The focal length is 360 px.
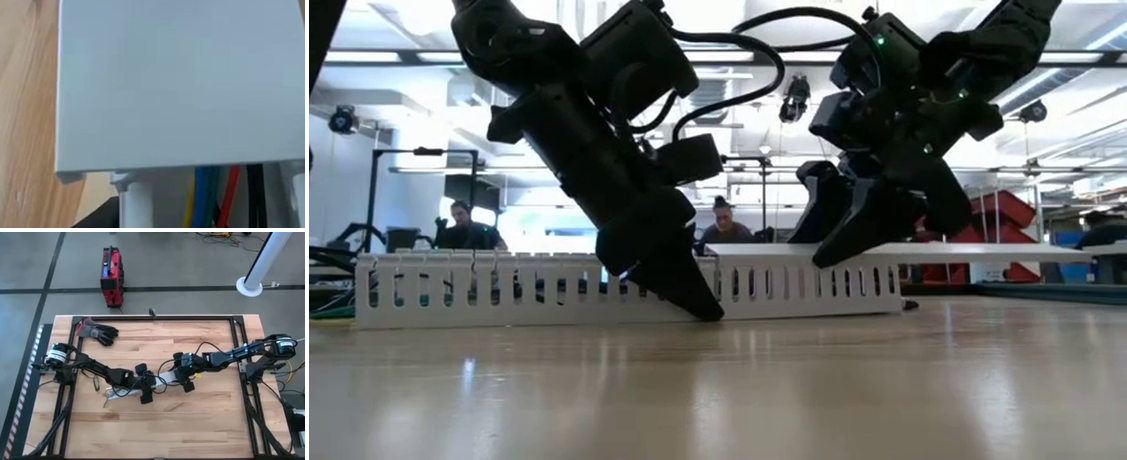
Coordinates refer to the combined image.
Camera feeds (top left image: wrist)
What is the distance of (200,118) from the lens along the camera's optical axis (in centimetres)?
7.6

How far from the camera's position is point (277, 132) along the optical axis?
0.074 meters

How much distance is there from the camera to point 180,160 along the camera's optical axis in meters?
0.073

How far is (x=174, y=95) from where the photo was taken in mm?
79

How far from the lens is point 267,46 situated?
8.3cm

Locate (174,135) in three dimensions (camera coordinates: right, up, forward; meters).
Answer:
(0.005, -0.005, 0.075)

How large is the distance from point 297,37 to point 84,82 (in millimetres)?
50

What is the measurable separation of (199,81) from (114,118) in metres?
0.020

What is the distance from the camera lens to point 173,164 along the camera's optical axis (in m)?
0.073

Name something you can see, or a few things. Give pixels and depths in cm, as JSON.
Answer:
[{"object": "channel", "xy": [135, 219], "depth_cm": 7.5}, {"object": "flat white lid", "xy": [177, 60], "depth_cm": 8.3}]

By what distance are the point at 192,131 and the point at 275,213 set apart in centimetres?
4.8

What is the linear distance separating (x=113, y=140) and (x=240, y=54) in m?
0.035

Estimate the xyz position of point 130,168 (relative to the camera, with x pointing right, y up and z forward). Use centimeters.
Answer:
(-0.4, -1.1, 7.3)

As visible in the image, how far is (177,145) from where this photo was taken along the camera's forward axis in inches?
2.92

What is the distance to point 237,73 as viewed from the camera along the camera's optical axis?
0.264ft
